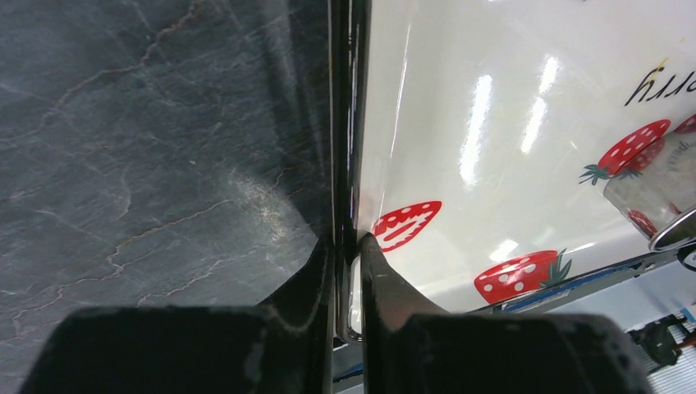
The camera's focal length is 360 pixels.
1. Give me the range from the camera to the spot at (450, 153). (Unit: cm)
13.3
2. What's the 3D distance the spot at (314, 66) to the spot at (209, 175) (cm)?
4.6
3. Estimate how far from the lens the spot at (128, 53) is. (Unit: cm)
7.7
4. how far away is the spot at (639, 146) from the camera in this shot
(Unit: cm)
17.3
5. Say the depth of the spot at (522, 84). (Unit: cm)
11.9
